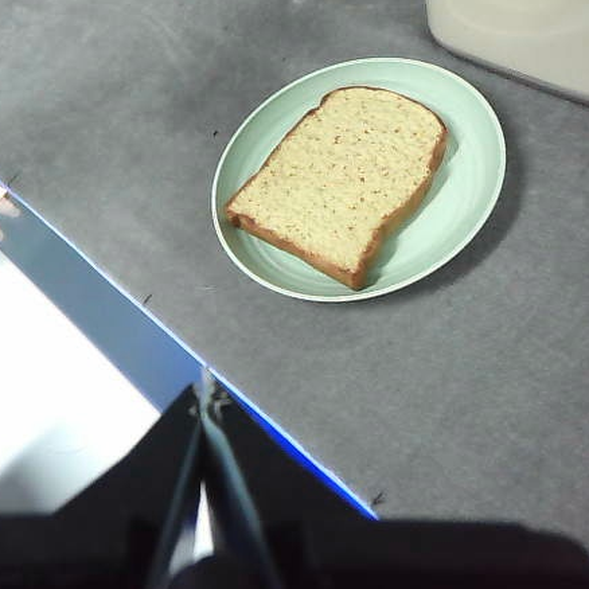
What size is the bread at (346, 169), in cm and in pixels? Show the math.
Real span ~ 14.0 cm
Endpoints: (290, 254), (397, 94)
Span in pixels = sqrt((397 - 290)**2 + (254 - 94)**2) = 192 px
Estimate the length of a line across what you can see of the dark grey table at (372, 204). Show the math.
Real span ~ 28.9 cm
Endpoints: (223, 375), (488, 72)
Span in pixels = sqrt((488 - 223)**2 + (375 - 72)**2) = 403 px
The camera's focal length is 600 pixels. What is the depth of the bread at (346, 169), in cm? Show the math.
Distance from the camera = focal length * real span / span in pixels = 600 * 14.0 / 192 = 43.8 cm
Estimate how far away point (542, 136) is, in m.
0.403
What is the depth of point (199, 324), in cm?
44.2
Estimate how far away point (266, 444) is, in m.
0.101
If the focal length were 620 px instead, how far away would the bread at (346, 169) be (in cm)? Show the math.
Distance from the camera = focal length * real span / span in pixels = 620 * 14.0 / 192 = 45.2 cm
